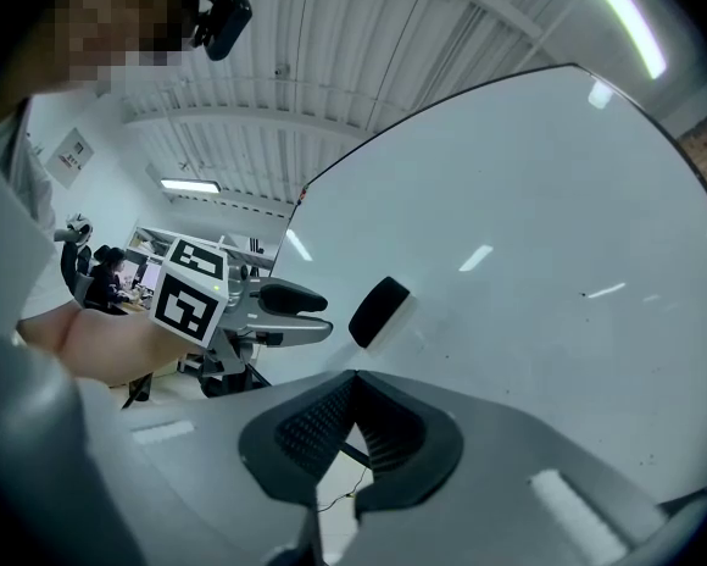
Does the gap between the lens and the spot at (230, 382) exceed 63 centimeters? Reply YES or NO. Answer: YES
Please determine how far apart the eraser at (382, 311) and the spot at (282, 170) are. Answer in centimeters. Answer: Estimated: 271.8 centimeters.
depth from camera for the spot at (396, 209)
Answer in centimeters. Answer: The depth is 37.2 centimeters.
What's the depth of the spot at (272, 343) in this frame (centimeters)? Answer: I'd estimate 18.7 centimeters.
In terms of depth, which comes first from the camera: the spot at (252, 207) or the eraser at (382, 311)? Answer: It's the eraser at (382, 311).
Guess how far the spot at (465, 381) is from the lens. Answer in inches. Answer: It's 7.4 inches away.
